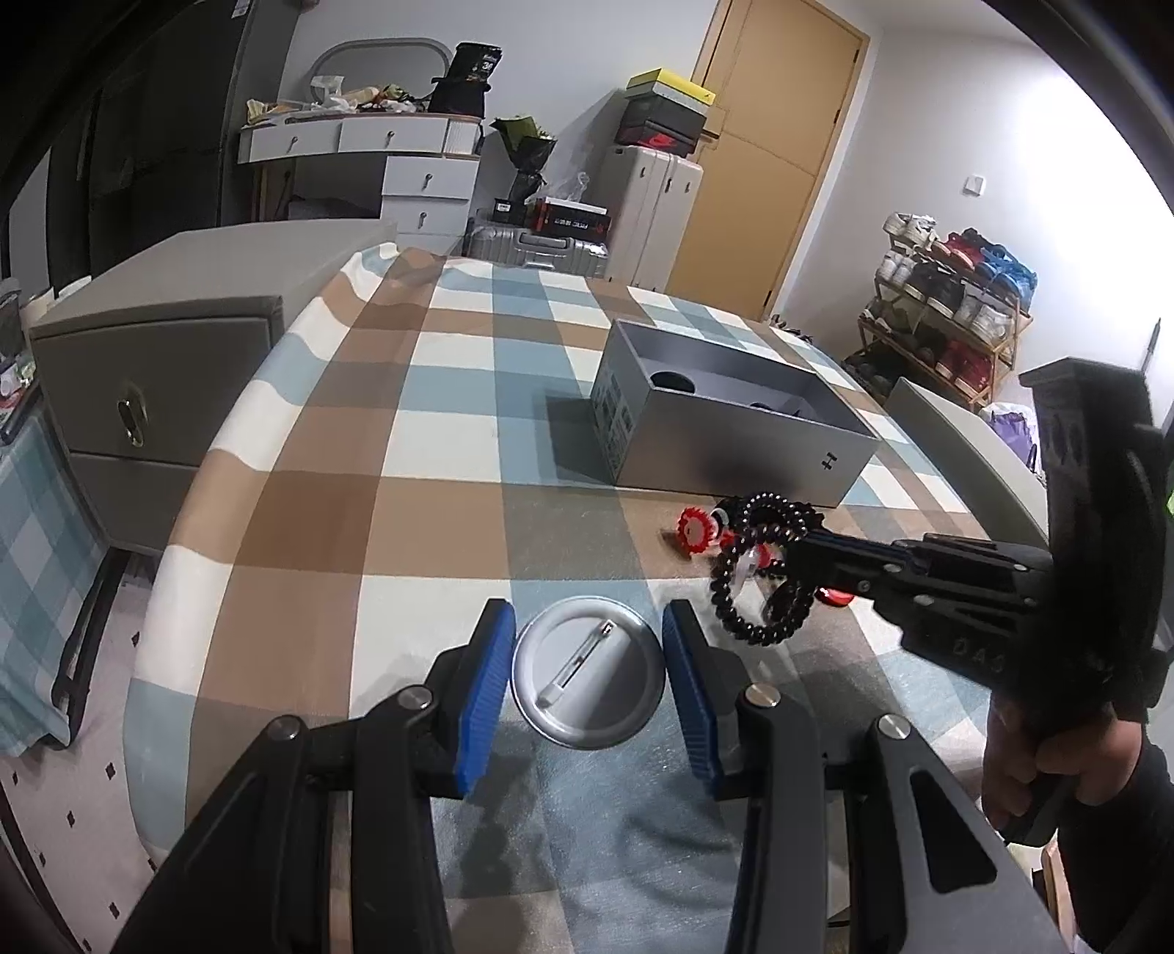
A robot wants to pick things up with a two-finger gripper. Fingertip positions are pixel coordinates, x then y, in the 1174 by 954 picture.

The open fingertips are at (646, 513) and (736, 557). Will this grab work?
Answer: No

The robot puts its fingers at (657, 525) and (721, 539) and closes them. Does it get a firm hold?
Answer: Yes

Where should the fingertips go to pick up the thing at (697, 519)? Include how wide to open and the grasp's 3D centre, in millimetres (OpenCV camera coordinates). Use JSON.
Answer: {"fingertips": [[658, 557], [722, 525]], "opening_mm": 53, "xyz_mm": [54, 20, 230]}

